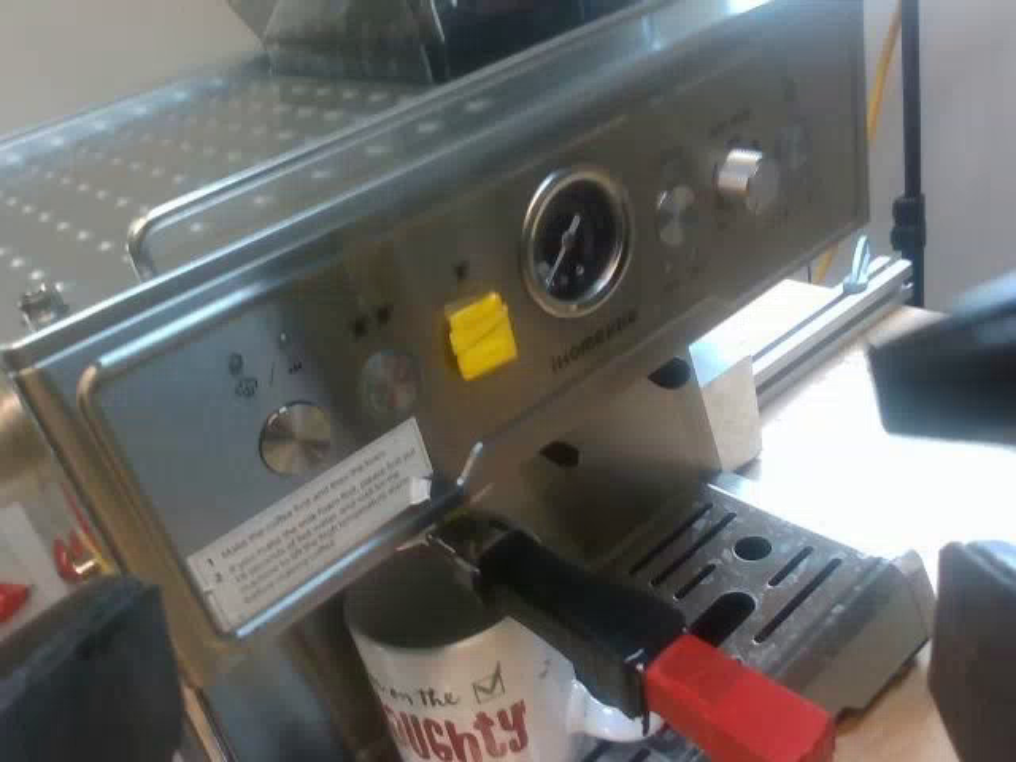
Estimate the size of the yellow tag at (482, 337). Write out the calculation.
Physical size ≈ 2.1 cm
Edge pixels: (470, 302), (493, 370)
Size in the image = √((493 − 470)² + (370 − 302)²) = 72 px
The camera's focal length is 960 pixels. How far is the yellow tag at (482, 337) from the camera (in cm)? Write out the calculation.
Distance = focal length × physical size / size in the image = 960 × 2.1 / 72 = 28.0 cm
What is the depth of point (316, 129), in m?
0.298
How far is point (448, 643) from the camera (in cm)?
34.0
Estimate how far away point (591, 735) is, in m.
0.400
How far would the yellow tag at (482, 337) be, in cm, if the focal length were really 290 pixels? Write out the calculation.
Distance = focal length × physical size / size in the image = 290 × 2.1 / 72 = 8.5 cm
